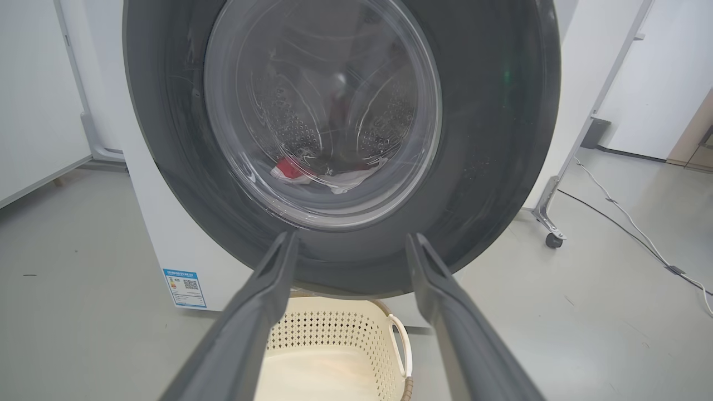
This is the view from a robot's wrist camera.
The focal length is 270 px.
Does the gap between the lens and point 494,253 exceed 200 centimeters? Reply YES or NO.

NO

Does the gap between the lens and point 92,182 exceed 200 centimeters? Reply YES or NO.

NO

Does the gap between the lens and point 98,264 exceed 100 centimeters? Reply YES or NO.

NO

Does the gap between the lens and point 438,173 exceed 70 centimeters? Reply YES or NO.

NO

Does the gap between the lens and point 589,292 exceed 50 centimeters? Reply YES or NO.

YES

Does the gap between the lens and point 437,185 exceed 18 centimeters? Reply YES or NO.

YES

